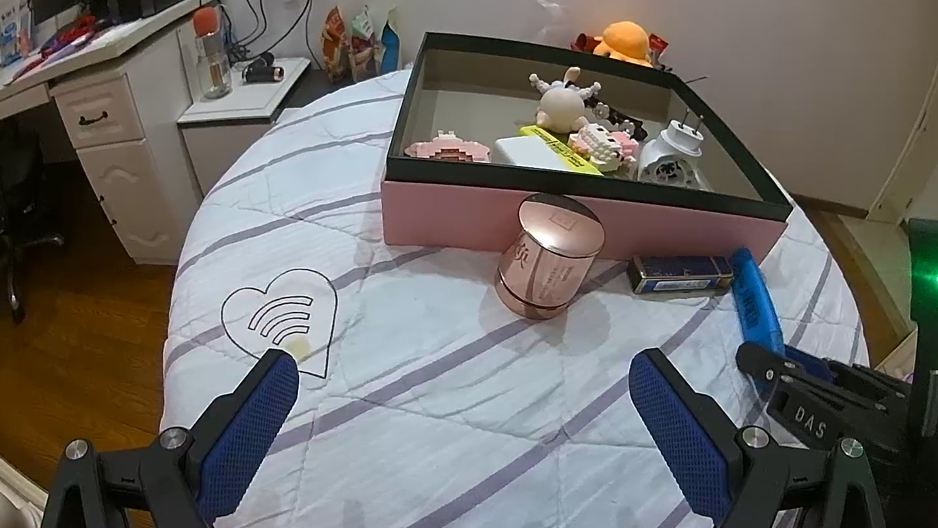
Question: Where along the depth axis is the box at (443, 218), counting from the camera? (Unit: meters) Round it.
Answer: 0.22 m.

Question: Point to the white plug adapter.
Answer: (674, 153)

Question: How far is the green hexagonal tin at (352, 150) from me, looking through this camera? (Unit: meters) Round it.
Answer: Not visible.

